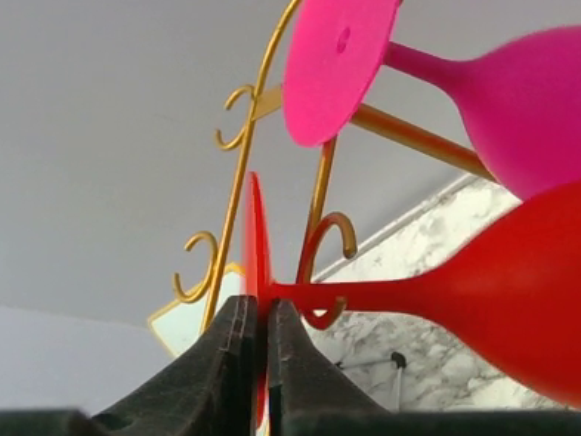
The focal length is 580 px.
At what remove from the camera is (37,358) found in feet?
3.299

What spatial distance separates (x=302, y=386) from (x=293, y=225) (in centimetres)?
66.4

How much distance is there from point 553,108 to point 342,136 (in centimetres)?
41.3

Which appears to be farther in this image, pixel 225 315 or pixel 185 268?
pixel 185 268

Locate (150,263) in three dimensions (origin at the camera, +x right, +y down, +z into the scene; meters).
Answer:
(-0.207, 0.068, 0.852)

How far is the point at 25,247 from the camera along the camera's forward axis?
2.602ft

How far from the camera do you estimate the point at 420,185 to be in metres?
0.687

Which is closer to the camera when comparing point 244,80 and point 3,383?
point 244,80

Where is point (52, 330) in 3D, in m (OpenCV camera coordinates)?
(-0.432, 0.204, 1.039)

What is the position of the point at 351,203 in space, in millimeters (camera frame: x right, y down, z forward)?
(75, -18, 721)

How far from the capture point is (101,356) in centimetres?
106.0

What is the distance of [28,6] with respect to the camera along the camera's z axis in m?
0.433

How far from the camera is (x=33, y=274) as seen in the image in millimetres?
876

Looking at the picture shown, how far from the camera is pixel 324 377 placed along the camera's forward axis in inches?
3.52

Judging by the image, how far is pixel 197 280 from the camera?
921mm

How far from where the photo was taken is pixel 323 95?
18.2 centimetres

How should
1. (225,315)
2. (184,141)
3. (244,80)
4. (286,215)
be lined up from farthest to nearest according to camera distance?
(286,215), (184,141), (244,80), (225,315)

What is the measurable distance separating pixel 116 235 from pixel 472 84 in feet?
2.113

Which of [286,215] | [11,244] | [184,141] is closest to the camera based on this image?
[184,141]

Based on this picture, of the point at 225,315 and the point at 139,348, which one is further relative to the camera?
the point at 139,348

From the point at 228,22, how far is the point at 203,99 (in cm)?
9.1

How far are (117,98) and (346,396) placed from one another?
49.2 centimetres

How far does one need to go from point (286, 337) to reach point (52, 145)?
538 mm
